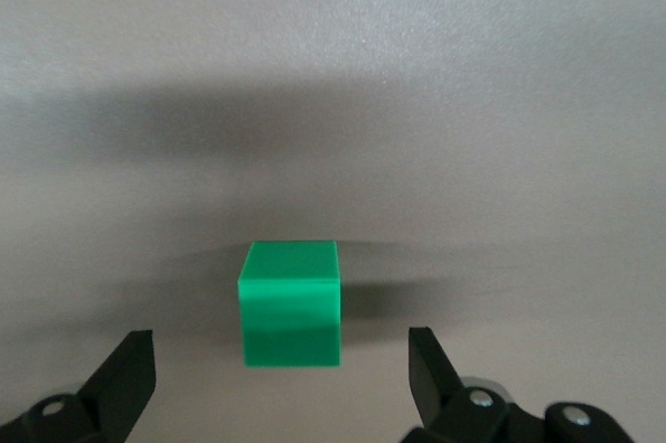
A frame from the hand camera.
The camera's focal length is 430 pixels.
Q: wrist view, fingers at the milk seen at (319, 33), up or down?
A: I don't see the milk anywhere in the frame.
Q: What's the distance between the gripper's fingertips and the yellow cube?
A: The camera can't see the yellow cube from here.
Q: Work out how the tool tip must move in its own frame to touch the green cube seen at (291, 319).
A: 0.4 cm to the right, 1.3 cm up, 1.3 cm back
